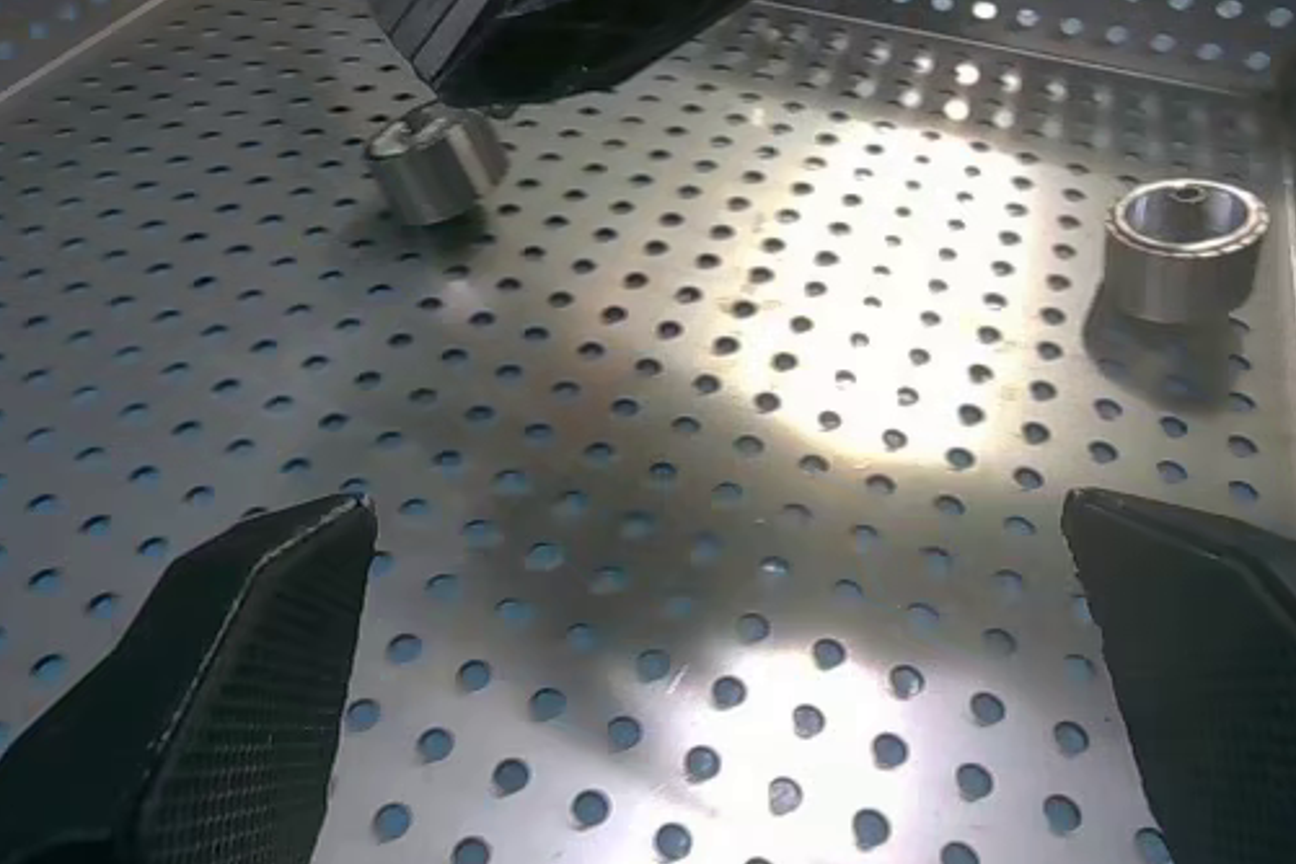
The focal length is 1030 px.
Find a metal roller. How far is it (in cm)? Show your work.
Pixel: (1186, 236)
Endpoints: (1187, 179), (1187, 322)
Apparent size = 322 − 179 = 143 px
Real size ≈ 3.6 cm
Depth = focal length × real size / apparent size = 1030 × 3.6 / 143 = 25.9 cm
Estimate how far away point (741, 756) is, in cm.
18.1
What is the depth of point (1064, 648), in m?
0.195
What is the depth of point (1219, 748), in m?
0.076
